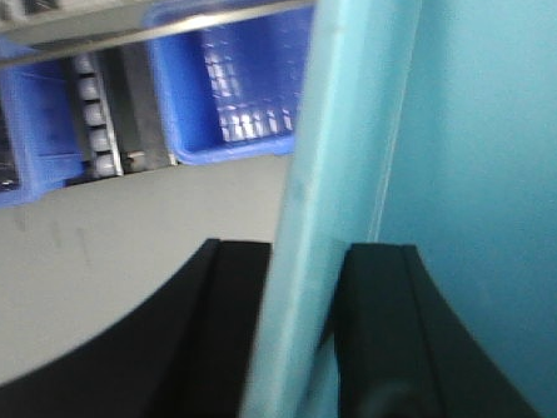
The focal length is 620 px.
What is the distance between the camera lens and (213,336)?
0.304 ft

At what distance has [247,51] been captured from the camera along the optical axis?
0.862 m

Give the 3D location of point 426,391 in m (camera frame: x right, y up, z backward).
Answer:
(0.018, -0.022, -0.076)

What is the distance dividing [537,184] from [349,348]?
110mm

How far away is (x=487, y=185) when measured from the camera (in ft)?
0.574

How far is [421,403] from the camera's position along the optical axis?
0.244ft

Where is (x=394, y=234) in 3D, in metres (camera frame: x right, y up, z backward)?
(0.033, -0.007, -0.173)

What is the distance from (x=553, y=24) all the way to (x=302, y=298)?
125mm

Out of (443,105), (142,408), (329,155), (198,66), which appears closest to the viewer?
(142,408)

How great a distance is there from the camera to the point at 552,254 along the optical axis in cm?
17.6

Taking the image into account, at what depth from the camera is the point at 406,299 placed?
0.096 meters

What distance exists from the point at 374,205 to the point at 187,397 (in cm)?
8.9

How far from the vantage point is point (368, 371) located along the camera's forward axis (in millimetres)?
79

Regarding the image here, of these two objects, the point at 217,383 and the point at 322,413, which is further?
the point at 322,413

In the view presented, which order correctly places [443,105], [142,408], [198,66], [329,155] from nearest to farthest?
[142,408]
[329,155]
[443,105]
[198,66]

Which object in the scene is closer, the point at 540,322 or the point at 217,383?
the point at 217,383

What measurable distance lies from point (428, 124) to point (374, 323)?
3.78 inches

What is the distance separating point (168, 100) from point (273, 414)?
58.2cm

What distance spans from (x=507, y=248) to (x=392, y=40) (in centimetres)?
7.5

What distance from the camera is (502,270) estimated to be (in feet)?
0.582

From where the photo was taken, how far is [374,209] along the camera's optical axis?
0.529ft

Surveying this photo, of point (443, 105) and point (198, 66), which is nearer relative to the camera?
point (443, 105)

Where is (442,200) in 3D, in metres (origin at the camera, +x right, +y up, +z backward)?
(0.046, 0.002, -0.174)
